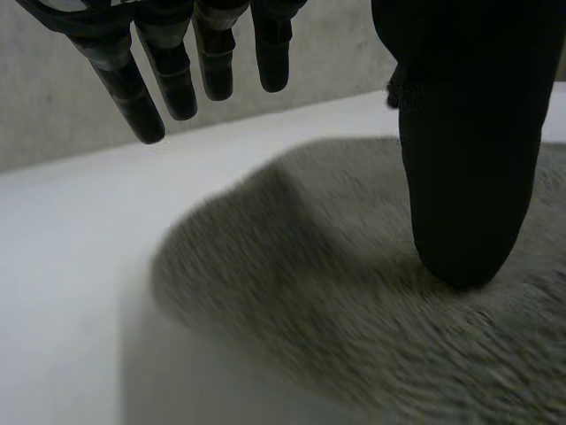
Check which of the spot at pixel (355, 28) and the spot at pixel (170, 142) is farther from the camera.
The spot at pixel (355, 28)

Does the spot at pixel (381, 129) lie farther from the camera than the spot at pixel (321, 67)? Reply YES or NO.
NO

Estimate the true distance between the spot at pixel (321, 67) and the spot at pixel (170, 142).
14.3 inches

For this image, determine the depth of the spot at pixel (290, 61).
28.1 inches

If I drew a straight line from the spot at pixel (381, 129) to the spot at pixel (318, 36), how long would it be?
10.2 inches

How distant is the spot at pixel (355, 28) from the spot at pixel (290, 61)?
6.7 inches

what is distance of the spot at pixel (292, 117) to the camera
28.0 inches

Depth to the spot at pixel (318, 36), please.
28.4 inches

